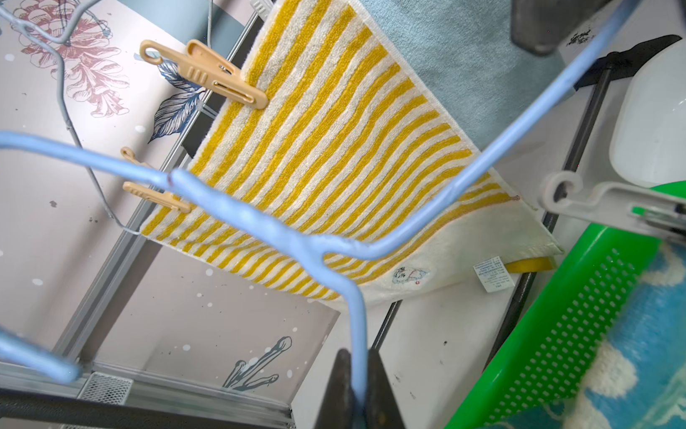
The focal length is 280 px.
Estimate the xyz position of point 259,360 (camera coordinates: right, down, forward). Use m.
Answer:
(-0.182, 0.299, 0.648)

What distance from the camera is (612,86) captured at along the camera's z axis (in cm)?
35.4

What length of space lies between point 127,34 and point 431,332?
2.110ft

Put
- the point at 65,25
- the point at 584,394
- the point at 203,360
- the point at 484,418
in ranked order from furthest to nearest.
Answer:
1. the point at 203,360
2. the point at 65,25
3. the point at 484,418
4. the point at 584,394

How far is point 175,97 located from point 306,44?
41.4 centimetres

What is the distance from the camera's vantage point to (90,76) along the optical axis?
0.448 m

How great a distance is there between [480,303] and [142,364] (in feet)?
1.994

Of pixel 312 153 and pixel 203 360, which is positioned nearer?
pixel 312 153

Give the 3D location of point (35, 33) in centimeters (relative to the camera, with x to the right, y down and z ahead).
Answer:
(-44.0, -24.4, 41.4)

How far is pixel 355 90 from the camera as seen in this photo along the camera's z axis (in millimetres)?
213

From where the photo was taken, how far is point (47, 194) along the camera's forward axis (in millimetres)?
460

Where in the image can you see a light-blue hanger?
(261, 228)

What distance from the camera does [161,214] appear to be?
311mm

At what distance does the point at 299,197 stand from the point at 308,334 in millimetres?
493

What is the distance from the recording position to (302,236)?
6.4 centimetres

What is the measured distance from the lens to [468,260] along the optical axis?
0.347m

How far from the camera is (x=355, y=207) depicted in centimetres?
28.2

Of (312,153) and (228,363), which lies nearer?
(312,153)
